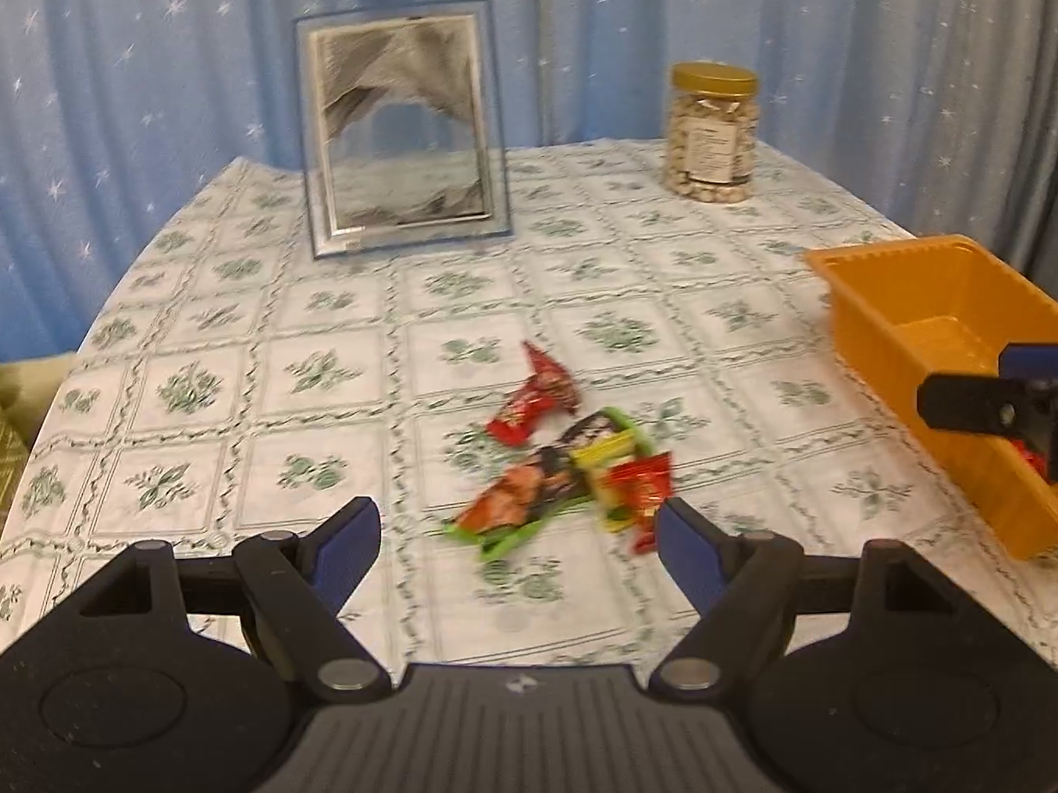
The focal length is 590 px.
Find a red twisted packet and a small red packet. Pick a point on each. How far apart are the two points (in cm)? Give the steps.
Red twisted packet: at (539, 396), depth ~ 32.1 cm
Small red packet: at (641, 489), depth ~ 26.3 cm
Gap across the image ~ 6.1 cm
Depth gap = 32.1 - 26.3 = 5.8 cm
Straight-line distance = sqrt(gap across the image**2 + depth gap**2) = sqrt(6.1**2 + 5.8**2) = 8.4 cm
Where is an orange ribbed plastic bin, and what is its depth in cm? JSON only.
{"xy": [903, 294], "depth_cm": 38.4}
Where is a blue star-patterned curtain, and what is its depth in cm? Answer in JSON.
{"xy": [106, 29], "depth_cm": 53.5}
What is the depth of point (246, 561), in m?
0.085
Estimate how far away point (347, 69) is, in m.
0.429
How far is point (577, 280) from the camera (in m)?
0.448
